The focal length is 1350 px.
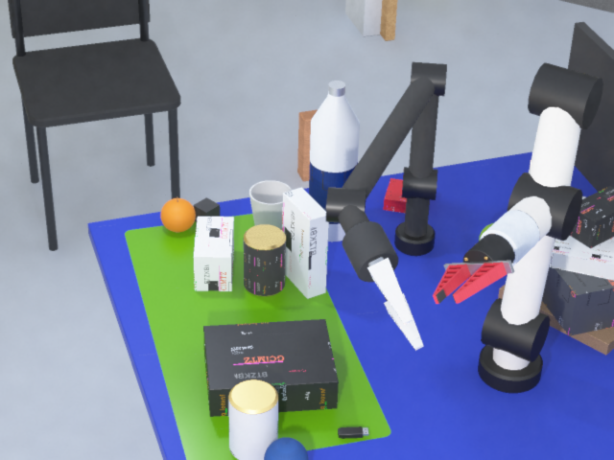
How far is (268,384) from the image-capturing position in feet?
6.70

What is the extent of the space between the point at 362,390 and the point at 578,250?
439mm

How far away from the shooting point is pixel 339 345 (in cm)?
229.0

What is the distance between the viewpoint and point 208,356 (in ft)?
7.12

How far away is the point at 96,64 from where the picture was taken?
159.89 inches

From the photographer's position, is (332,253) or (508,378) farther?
(332,253)

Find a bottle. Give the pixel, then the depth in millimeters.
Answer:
(333, 149), 2415 millimeters

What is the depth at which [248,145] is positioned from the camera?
457.8 centimetres

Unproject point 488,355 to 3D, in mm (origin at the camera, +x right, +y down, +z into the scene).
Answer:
(299, 206, 2227)

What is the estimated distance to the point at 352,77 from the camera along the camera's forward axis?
4.98 m

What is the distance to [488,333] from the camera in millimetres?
2170

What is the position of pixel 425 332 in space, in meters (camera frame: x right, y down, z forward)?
(0.203, 0.175, 2.326)

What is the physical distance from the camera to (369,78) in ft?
16.33

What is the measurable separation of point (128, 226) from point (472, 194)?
67.8cm

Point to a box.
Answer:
[596,218]

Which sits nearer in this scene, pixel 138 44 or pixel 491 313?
pixel 491 313

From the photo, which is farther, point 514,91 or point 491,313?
point 514,91

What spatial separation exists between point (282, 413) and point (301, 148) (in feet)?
7.43

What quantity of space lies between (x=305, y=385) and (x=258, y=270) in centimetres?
29.9
